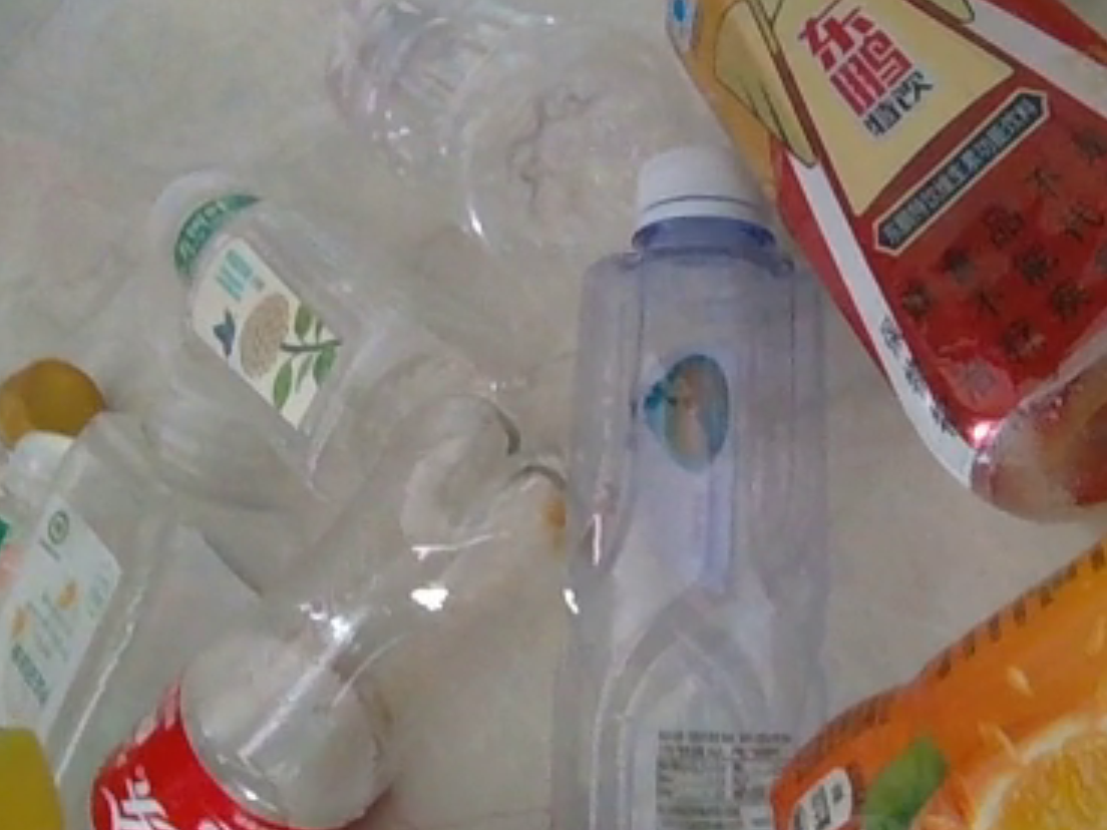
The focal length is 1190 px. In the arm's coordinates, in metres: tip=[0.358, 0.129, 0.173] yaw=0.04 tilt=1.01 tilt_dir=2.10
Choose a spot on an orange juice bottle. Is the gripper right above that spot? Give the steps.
Orange juice bottle: at (1090, 786)
Where the gripper would land: (1070, 794)
Error right in the picture ≈ 0.003 m
Error up in the picture ≈ 0.001 m
Picture right, in the arm's axes = (cos(yaw), sin(yaw)) = (cos(0.04), sin(0.04)) = (0.999, 0.040)
Picture up, in the arm's axes = (-sin(yaw), cos(yaw)) = (-0.040, 0.999)
Move = error right × picture right + error up × picture up = 0.003 × (0.999, 0.040) + 0.001 × (-0.040, 0.999) = (0.003, 0.001) m
New position = tip + move = (0.358, 0.129) + (0.003, 0.001) = (0.361, 0.130) m
Length of the move = √(0.003² + 0.001²) = 0.003 m
Lined up (within 0.02 m)? 0.003 < 0.02, so yes
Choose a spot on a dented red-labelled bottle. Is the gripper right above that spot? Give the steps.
Dented red-labelled bottle: at (970, 184)
Where the gripper would land: (1070, 794)
Error right in the picture ≈ 0.001 m
Error up in the picture ≈ 0.095 m
Picture right, in the arm's axes = (cos(yaw), sin(yaw)) = (cos(0.04), sin(0.04)) = (0.999, 0.040)
Picture up, in the arm's axes = (-sin(yaw), cos(yaw)) = (-0.040, 0.999)
Move = error right × picture right + error up × picture up = 0.001 × (0.999, 0.040) + 0.095 × (-0.040, 0.999) = (-0.003, 0.095) m
New position = tip + move = (0.358, 0.129) + (-0.003, 0.095) = (0.355, 0.224) m
Length of the move = √((-0.003)² + 0.095²) = 0.095 m
Lined up (within 0.02 m)? 0.095 ≥ 0.02, so no
